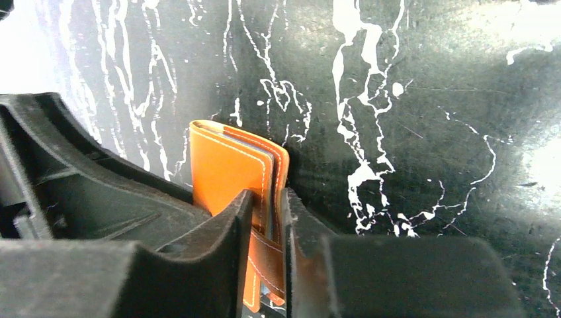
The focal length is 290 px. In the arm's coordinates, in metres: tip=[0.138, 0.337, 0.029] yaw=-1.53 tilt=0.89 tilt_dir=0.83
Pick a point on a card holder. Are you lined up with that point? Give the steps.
Card holder: pixel (238, 160)
Where the gripper would land, going straight down: (284, 187)
Gap right in the picture ≈ -0.014 m
Gap up in the picture ≈ 0.018 m
Picture right, in the arm's axes = (cos(yaw), sin(yaw)) = (cos(-1.53), sin(-1.53)) = (0.041, -0.999)
Picture up, in the arm's axes = (-sin(yaw), cos(yaw)) = (0.999, 0.041)
Move = gap right × picture right + gap up × picture up = -0.014 × (0.041, -0.999) + 0.018 × (0.999, 0.041) = (0.017, 0.015) m
Goal = tip + move = (0.138, 0.337) + (0.017, 0.015) = (0.155, 0.352) m
Distance to move = √(0.017² + 0.015²) = 0.023 m
Lined up (within 0.02 m)? 0.023 ≥ 0.02, so no
